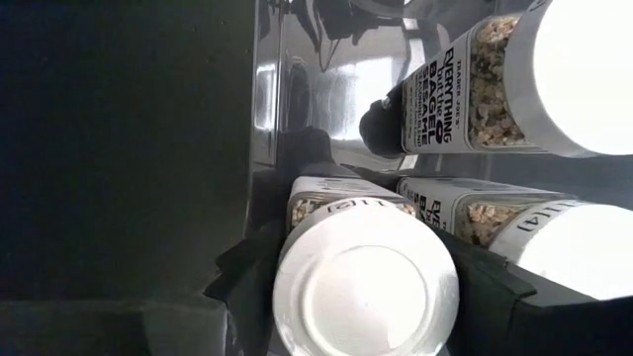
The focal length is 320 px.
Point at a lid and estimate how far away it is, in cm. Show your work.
Location: (366, 296)
Opposite edges: (276, 276), (456, 276)
Span in pixels = 456 - 276 = 180 px
Physical span ≈ 4.1 cm
Depth = focal length * physical span / span in pixels = 320 * 4.1 / 180 = 7.3 cm
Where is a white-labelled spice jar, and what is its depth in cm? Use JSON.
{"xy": [519, 93], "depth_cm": 7.7}
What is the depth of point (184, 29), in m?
0.172
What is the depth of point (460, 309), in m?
0.075
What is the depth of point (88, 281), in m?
0.178
